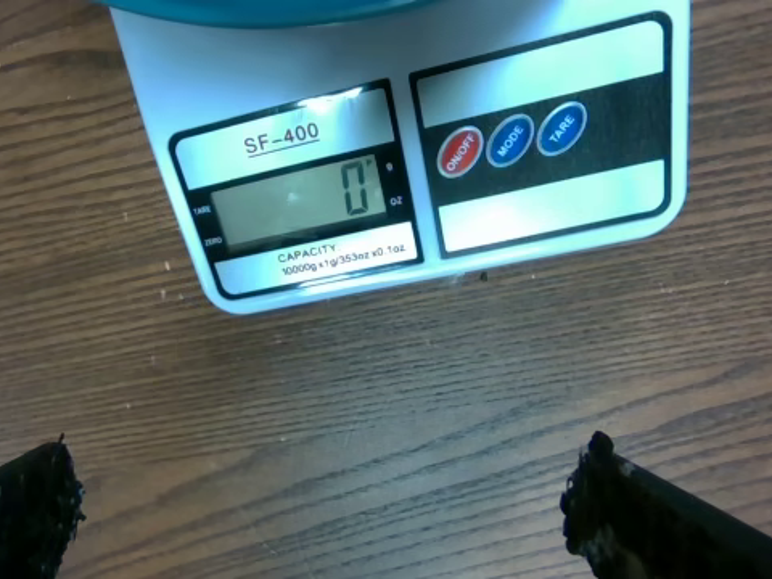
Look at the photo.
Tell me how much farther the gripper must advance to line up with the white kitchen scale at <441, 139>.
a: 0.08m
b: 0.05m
a: 0.08m
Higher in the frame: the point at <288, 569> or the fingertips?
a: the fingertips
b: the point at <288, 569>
a: the fingertips
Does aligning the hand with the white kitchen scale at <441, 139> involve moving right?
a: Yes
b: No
a: Yes
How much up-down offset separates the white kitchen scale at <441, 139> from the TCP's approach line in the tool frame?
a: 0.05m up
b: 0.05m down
a: 0.05m up
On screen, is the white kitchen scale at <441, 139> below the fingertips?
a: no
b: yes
a: no
